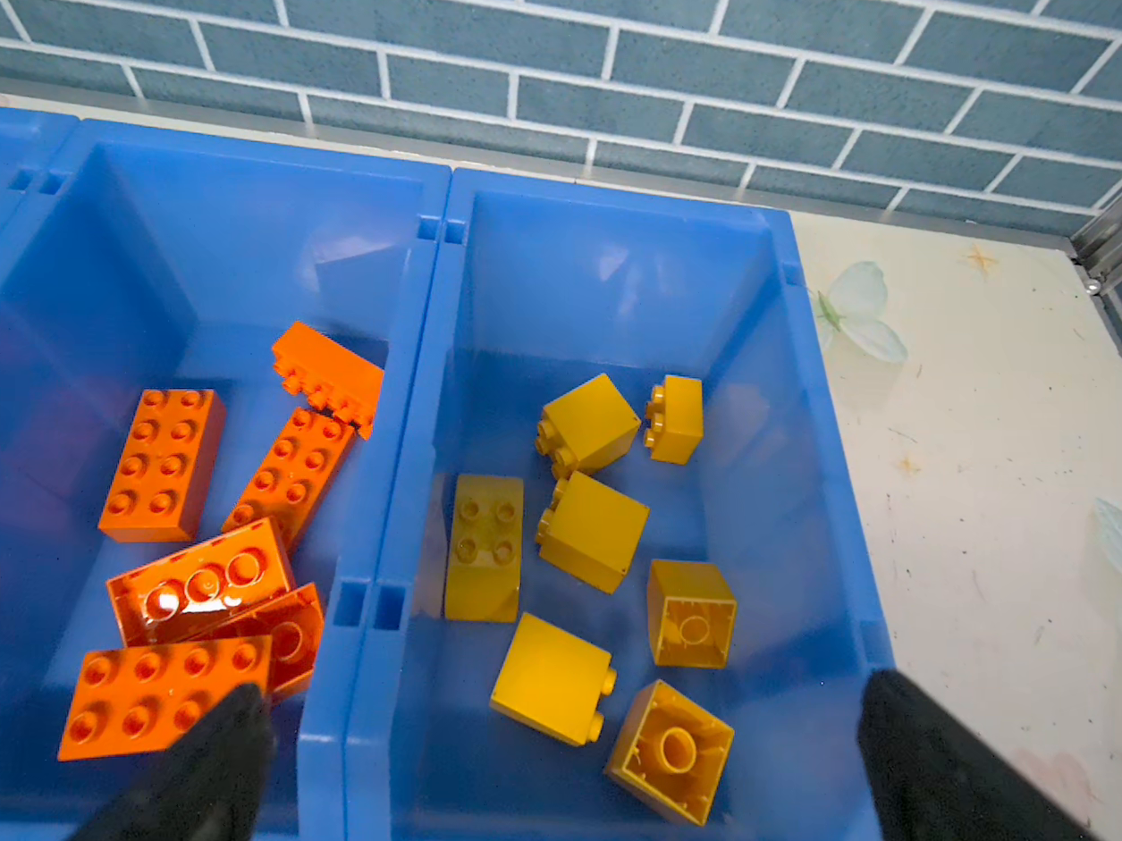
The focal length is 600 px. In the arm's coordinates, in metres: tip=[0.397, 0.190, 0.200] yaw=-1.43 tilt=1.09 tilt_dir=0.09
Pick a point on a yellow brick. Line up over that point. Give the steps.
Yellow brick: pixel (553, 681)
Spot straight below the gripper: (506, 774)
Gap right in the image ≈ 0.016 m
Gap up in the image ≈ 0.027 m
Image right, in the arm's axes = (cos(yaw), sin(yaw)) = (cos(-1.43), sin(-1.43)) = (0.140, -0.990)
Image up, in the arm's axes = (-sin(yaw), cos(yaw)) = (0.990, 0.140)
Move = gap right × image right + gap up × image up = 0.016 × (0.140, -0.990) + 0.027 × (0.990, 0.140) = (0.029, -0.012) m
Target = tip + move = (0.397, 0.190) + (0.029, -0.012) = (0.426, 0.178) m
Length of the move = √(0.029² + (-0.012)²) = 0.031 m
Lined up before the move (within 0.02 m)? 0.031 ≥ 0.02, so no
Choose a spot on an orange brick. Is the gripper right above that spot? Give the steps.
Orange brick: pixel (160, 487)
Spot straight below the gripper: (506, 774)
Gap right in the image ≈ -0.157 m
Gap up in the image ≈ 0.095 m
Image right, in the arm's axes = (cos(yaw), sin(yaw)) = (cos(-1.43), sin(-1.43)) = (0.140, -0.990)
Image up, in the arm's axes = (-sin(yaw), cos(yaw)) = (0.990, 0.140)
Move = gap right × image right + gap up × image up = -0.157 × (0.140, -0.990) + 0.095 × (0.990, 0.140) = (0.072, 0.169) m
Target = tip + move = (0.397, 0.190) + (0.072, 0.169) = (0.469, 0.359) m
Length of the move = √(0.072² + 0.169²) = 0.184 m
Lined up (within 0.02 m)? 0.184 ≥ 0.02, so no
